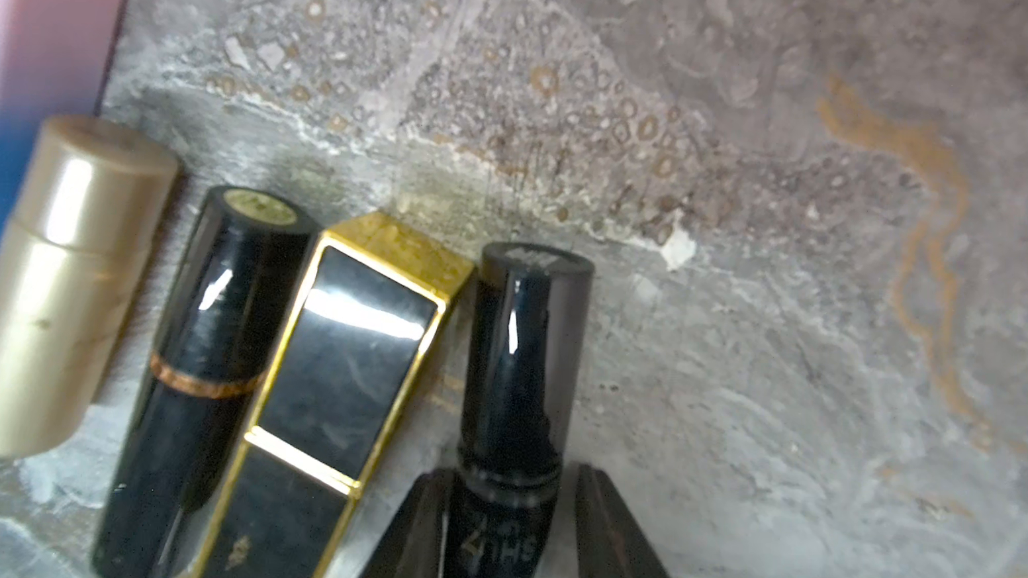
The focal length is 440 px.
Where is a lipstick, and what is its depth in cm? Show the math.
Pixel: (520, 305)
Endpoints: (460, 441), (562, 457)
Apparent size = sqrt((562 - 460)**2 + (457 - 441)**2) = 103 px
Real size ~ 1.8 cm
Distance = focal length * real size / apparent size = 440 * 1.8 / 103 = 7.7 cm
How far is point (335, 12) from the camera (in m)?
0.085
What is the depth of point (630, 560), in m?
0.068
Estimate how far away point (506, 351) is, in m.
0.074
